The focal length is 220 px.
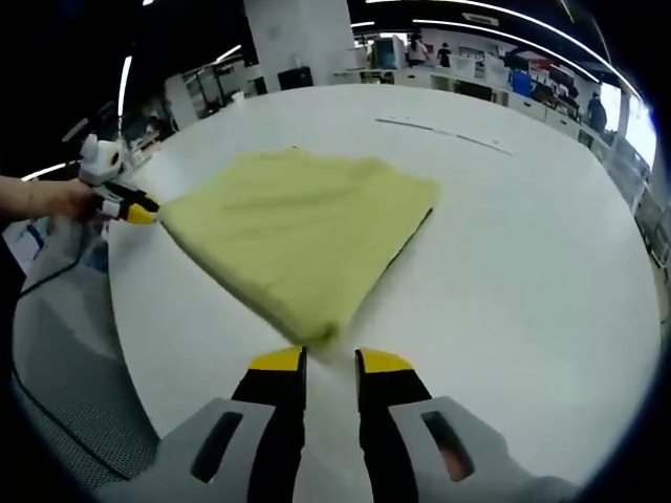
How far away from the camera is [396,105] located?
493mm

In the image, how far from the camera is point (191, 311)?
167 mm

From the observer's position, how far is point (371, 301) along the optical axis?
15.0 cm

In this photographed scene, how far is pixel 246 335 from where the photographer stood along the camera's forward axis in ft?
0.48

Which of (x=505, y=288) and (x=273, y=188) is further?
(x=273, y=188)

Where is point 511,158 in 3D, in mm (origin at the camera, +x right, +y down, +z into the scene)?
(301, -157, 256)

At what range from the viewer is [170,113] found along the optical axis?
3.70 m

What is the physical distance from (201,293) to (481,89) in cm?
325.5

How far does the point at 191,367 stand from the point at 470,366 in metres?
0.20

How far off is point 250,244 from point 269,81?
351.9 cm

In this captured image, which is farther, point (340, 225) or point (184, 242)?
point (184, 242)

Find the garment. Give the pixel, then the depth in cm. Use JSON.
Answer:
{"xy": [304, 225], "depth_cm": 20.1}

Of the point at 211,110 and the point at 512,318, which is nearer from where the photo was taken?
the point at 512,318

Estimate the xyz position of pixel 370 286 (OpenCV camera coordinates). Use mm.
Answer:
(26, 22, 142)

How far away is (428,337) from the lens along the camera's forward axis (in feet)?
0.41

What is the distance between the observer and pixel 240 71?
3.76 m

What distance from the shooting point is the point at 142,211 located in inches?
9.70

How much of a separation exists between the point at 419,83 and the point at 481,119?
1.82 m
